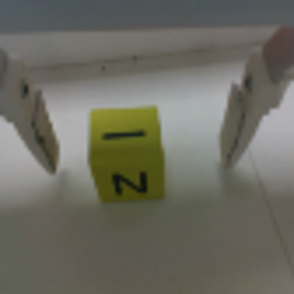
how long is the yellow block actually, not in the image
Report lengths in cm. Format: JSON
=> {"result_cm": 4}
What would you say the width of the yellow block is? Report lengths in cm. Format: JSON
=> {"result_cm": 3}
